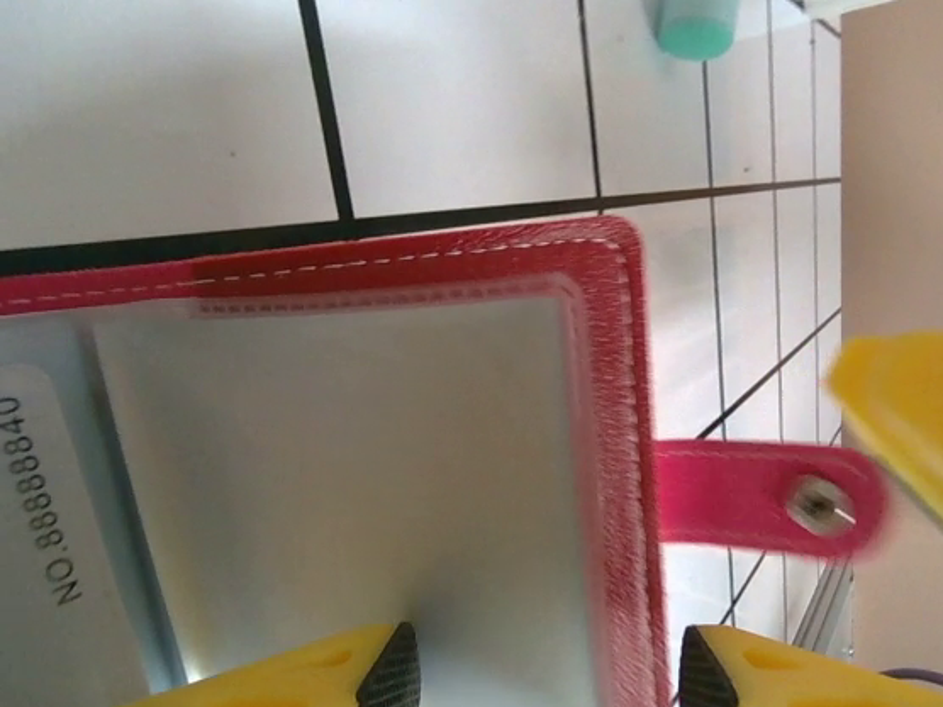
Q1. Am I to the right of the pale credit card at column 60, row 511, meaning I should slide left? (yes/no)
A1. Yes

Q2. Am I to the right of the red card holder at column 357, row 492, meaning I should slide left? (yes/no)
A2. Yes

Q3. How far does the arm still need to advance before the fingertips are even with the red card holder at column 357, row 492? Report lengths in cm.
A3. 0.6

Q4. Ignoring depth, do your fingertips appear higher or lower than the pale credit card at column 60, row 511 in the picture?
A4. Lower

